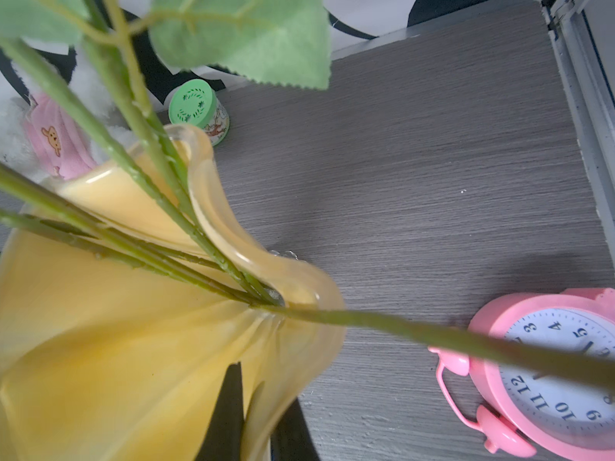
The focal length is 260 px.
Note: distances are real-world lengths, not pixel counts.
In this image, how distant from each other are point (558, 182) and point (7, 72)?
69.7 cm

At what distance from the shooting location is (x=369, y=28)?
34.0 cm

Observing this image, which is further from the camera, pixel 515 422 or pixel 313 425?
pixel 313 425

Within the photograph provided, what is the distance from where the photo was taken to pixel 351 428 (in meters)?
0.260

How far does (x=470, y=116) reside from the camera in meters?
0.302

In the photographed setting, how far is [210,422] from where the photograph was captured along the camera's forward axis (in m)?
0.065

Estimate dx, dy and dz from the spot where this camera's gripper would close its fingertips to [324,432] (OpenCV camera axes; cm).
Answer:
(2.8, 13.9, 17.0)

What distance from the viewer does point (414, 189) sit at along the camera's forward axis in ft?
0.971

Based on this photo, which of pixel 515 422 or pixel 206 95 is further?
pixel 206 95

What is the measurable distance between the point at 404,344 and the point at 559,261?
5.78 inches

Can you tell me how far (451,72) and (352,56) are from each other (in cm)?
11.7

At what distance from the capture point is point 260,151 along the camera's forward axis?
0.349 meters

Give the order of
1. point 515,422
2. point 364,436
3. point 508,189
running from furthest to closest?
1. point 508,189
2. point 364,436
3. point 515,422

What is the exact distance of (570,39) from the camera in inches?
12.14

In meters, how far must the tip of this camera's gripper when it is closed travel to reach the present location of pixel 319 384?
0.207

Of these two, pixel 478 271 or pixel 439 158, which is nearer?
pixel 478 271

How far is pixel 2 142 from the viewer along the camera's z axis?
33.3 centimetres

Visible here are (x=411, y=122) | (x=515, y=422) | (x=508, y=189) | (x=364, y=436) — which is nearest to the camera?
(x=515, y=422)

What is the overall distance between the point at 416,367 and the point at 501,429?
6.5 centimetres

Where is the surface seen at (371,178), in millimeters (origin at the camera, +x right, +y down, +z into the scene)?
(70, -56, 309)

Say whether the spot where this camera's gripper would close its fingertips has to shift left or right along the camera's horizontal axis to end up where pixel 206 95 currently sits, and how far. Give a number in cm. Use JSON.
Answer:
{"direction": "left", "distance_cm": 12.0}

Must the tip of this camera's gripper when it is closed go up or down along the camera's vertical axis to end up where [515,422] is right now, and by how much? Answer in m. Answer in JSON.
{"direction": "down", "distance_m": 0.079}

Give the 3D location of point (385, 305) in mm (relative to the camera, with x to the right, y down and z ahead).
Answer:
(77, 72, 277)

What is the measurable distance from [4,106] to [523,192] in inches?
29.19

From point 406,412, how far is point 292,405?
0.770 ft

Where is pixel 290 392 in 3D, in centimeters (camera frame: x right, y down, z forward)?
(-0.5, 4.3, 7.3)

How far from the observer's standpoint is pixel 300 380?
0.076m
